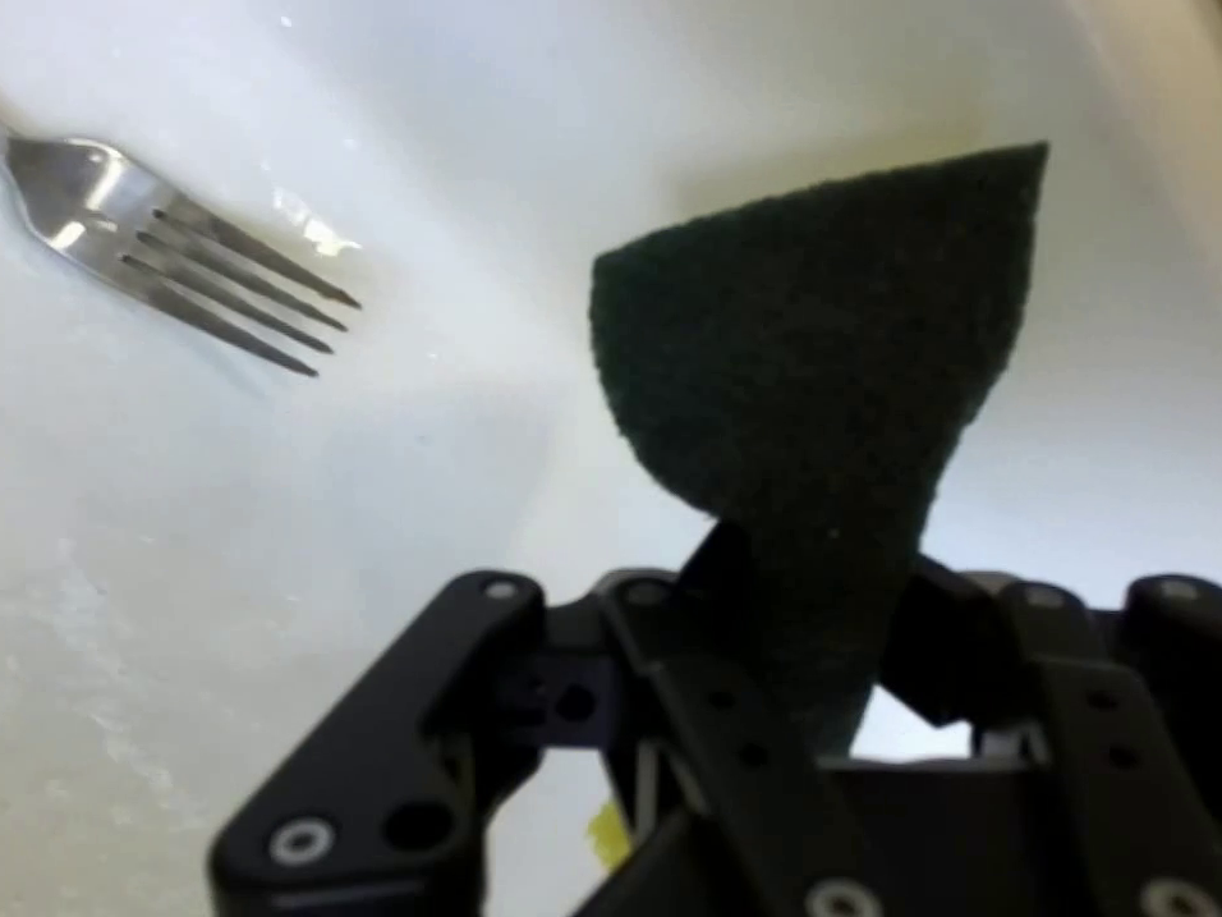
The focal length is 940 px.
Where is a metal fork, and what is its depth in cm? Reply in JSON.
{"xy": [88, 201], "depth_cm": 20.9}
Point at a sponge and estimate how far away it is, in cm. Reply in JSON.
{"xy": [816, 342], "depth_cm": 12.0}
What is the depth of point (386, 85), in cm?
23.7
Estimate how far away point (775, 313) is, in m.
0.12
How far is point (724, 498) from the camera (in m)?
0.13
